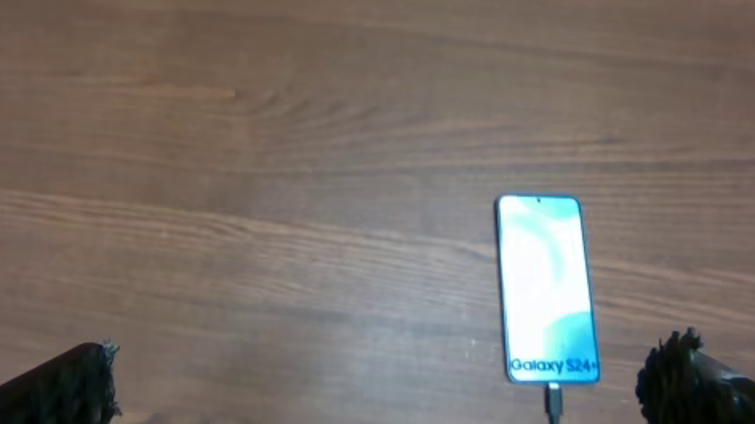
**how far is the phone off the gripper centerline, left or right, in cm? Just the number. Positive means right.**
+15.6

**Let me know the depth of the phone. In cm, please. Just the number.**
45.4

